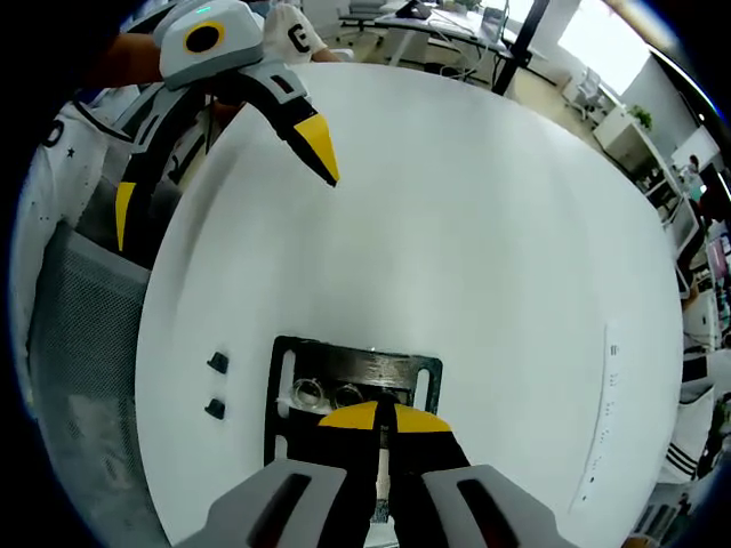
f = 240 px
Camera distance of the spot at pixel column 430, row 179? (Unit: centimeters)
24.4 cm.
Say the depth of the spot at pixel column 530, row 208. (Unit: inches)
9.9 in.
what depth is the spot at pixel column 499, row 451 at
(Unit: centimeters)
17.4 cm.
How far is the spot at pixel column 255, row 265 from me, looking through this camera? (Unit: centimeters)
20.2 cm.
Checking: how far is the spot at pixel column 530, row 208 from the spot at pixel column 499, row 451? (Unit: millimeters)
282 mm.
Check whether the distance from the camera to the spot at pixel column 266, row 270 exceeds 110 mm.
Yes.
